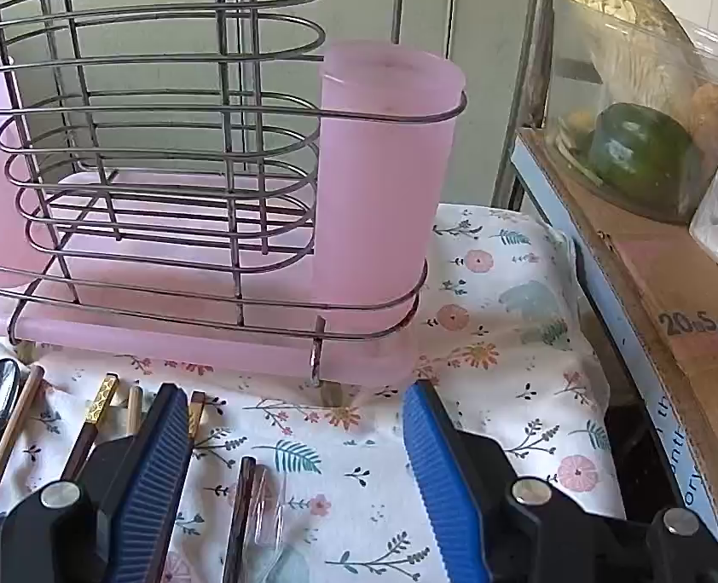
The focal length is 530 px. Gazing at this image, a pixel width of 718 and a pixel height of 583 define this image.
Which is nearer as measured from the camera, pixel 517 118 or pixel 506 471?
pixel 506 471

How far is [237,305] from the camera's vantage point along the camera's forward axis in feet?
0.88

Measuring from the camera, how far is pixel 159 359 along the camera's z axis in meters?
0.26

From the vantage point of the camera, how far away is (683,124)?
1.207 ft

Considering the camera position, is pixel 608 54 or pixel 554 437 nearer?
pixel 554 437

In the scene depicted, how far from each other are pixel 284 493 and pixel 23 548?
18.3cm

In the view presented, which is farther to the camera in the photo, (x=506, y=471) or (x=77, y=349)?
(x=77, y=349)

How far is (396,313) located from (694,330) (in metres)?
0.20

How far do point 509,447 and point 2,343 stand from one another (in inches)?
12.14

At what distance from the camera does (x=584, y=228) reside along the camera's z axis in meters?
0.39

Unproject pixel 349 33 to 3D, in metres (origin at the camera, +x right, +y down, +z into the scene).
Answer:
(-0.010, -0.475, 0.890)

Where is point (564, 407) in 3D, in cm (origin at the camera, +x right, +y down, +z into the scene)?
(11.2, 6.3, 26.6)

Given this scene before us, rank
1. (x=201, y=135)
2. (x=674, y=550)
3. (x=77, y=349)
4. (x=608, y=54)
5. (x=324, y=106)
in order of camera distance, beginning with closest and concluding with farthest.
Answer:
(x=674, y=550), (x=324, y=106), (x=77, y=349), (x=608, y=54), (x=201, y=135)

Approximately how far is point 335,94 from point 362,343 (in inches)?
4.86

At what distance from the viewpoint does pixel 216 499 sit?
0.23 m

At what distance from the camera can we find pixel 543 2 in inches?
17.41

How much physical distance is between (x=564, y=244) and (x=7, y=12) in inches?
42.43

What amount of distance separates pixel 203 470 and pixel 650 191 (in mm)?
385

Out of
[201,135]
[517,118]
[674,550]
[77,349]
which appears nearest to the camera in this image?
[674,550]

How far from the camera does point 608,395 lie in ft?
1.00

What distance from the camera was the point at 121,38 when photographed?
853mm

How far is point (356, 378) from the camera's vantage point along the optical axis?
0.847 ft

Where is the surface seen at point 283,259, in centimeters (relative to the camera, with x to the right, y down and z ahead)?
(-4.4, -1.8, 30.2)
